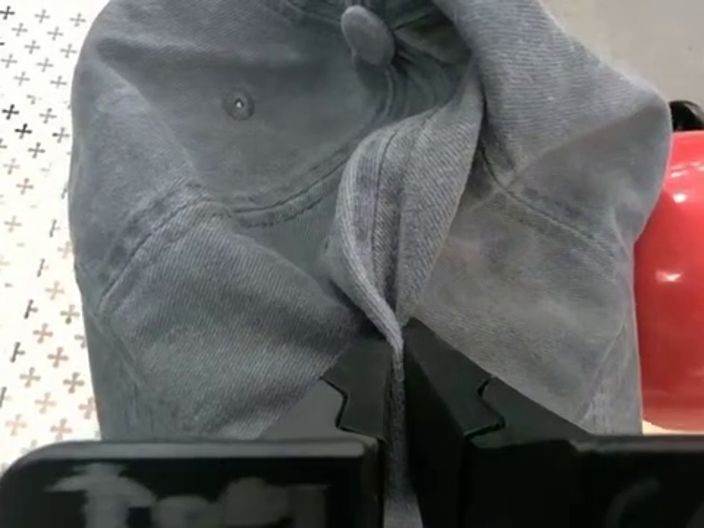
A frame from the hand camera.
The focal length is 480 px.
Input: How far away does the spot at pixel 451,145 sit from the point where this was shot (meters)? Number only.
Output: 0.104
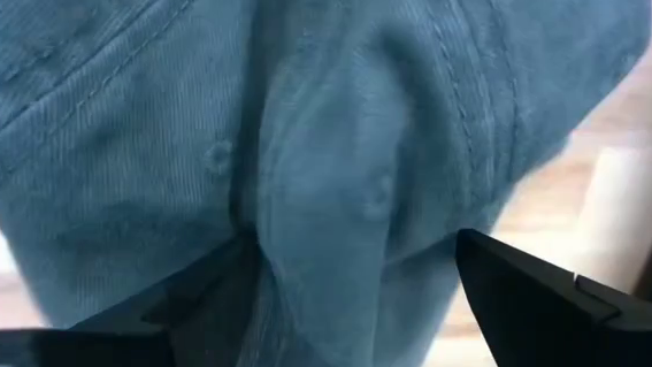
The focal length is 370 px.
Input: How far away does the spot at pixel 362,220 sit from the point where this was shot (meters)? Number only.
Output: 0.099
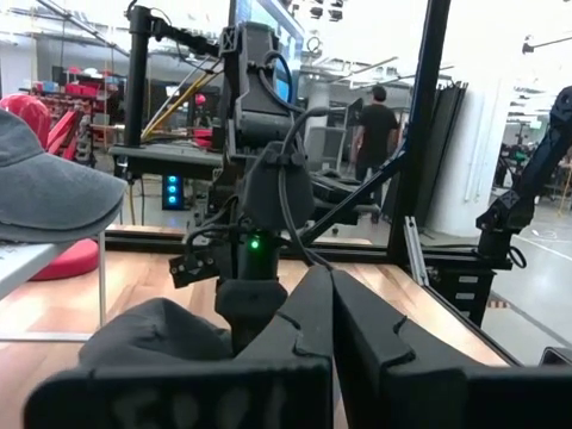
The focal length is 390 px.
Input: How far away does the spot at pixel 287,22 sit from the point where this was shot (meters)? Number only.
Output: 1.388
